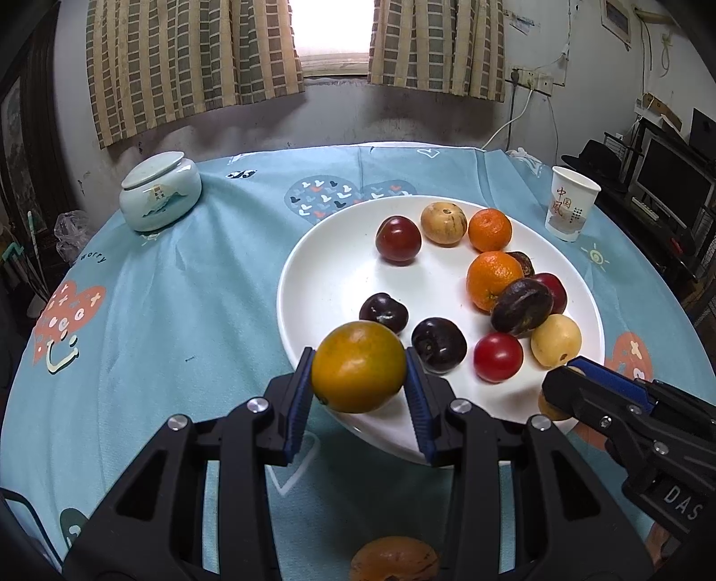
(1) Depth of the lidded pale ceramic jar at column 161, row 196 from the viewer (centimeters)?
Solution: 28.1 cm
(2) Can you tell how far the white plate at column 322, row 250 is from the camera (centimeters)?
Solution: 22.6 cm
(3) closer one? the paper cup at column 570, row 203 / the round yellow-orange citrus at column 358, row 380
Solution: the round yellow-orange citrus
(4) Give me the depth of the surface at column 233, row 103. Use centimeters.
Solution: 60.9 cm
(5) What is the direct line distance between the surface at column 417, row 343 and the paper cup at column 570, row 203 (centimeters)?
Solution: 27.4 cm
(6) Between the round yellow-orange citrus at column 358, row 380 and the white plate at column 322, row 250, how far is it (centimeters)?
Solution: 15.0 cm
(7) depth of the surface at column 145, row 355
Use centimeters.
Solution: 17.1 cm
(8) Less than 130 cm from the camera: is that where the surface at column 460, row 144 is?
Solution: yep
